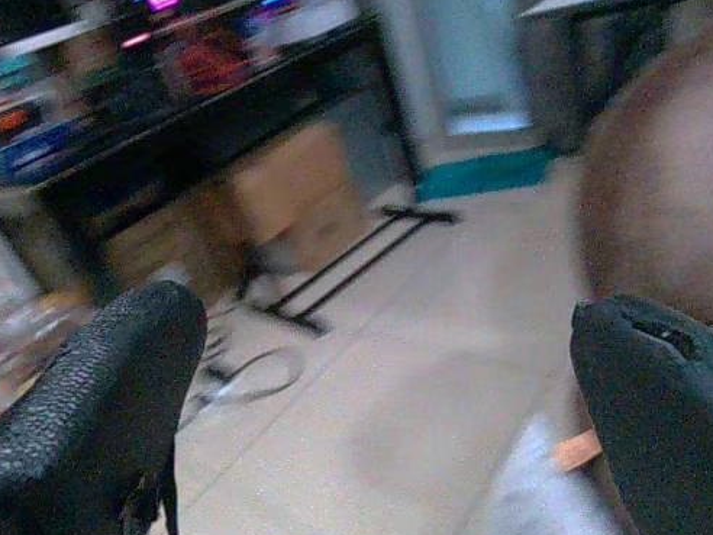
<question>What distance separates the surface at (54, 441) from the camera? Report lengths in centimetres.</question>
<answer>6.2 centimetres</answer>
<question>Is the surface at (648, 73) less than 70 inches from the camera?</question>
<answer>Yep</answer>
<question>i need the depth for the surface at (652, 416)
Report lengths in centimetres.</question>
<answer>7.9 centimetres</answer>
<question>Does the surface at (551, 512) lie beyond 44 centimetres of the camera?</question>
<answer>Yep</answer>
